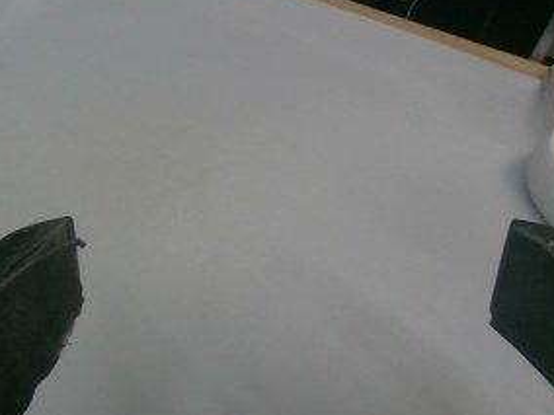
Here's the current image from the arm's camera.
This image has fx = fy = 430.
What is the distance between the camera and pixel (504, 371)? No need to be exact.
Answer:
0.17 metres
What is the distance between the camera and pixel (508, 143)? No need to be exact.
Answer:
0.29 metres
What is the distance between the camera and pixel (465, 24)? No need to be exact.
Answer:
1.75 metres
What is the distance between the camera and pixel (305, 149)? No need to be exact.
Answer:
0.26 metres
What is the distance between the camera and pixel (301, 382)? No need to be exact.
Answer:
0.15 metres
